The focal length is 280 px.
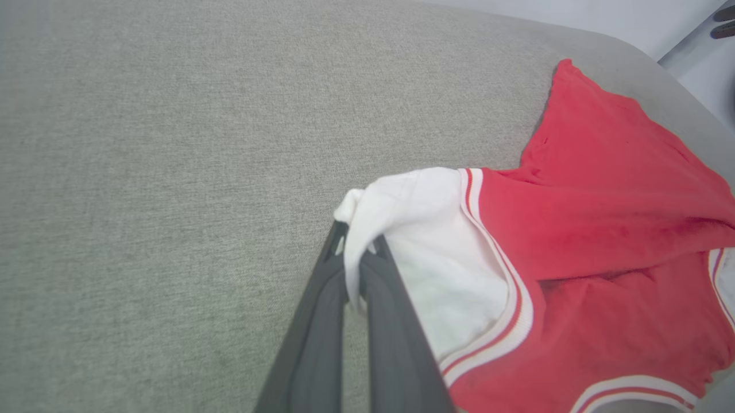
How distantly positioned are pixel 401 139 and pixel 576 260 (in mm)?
160

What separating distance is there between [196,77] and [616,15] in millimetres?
1005

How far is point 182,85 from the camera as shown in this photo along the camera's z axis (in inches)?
7.81

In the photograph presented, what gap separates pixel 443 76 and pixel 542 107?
110 millimetres

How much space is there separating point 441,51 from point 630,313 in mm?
282

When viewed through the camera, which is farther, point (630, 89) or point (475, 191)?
point (630, 89)

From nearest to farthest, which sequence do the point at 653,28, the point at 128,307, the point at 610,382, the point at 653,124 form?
the point at 128,307 → the point at 610,382 → the point at 653,124 → the point at 653,28

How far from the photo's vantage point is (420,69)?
0.270 metres

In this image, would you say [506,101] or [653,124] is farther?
[653,124]

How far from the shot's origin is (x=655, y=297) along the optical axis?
19.7cm

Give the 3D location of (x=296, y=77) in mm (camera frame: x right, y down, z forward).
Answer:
(-58, -96, 226)

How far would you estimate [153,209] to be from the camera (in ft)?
0.497

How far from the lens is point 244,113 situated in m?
0.197

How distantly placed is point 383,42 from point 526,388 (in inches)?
12.04

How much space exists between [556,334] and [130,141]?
11.50 inches

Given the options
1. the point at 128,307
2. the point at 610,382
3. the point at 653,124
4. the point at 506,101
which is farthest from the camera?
the point at 653,124

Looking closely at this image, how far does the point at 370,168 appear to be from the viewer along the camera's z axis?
196 millimetres

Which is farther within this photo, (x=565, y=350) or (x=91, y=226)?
(x=565, y=350)

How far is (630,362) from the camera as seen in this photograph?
0.171m

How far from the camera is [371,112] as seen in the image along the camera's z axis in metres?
0.223

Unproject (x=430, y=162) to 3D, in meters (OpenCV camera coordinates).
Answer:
(0.047, -0.026, 0.210)

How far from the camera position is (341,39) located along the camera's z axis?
0.890 feet

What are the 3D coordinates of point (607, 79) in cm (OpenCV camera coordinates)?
(32.7, -15.8, 36.6)
